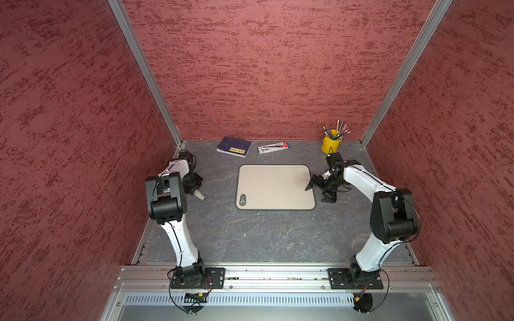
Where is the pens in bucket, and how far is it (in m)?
(341, 130), 1.105 m
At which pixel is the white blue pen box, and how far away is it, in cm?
(278, 146), 118.7 cm
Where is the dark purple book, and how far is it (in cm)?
(235, 147), 118.9 cm
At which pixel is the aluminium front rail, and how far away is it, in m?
(257, 278), 0.769 m
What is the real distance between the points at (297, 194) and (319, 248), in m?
0.27
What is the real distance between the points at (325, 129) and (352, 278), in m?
0.73
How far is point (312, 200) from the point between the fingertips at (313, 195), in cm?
6.3
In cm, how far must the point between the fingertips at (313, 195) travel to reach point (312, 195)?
7.1
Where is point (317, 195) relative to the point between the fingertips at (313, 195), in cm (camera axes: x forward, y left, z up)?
7.4, -3.7, -1.3
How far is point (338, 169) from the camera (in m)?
0.70
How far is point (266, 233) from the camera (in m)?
0.87
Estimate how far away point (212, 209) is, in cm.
94.5
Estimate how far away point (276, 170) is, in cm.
108.7
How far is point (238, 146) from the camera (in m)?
1.20
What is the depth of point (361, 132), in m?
1.22
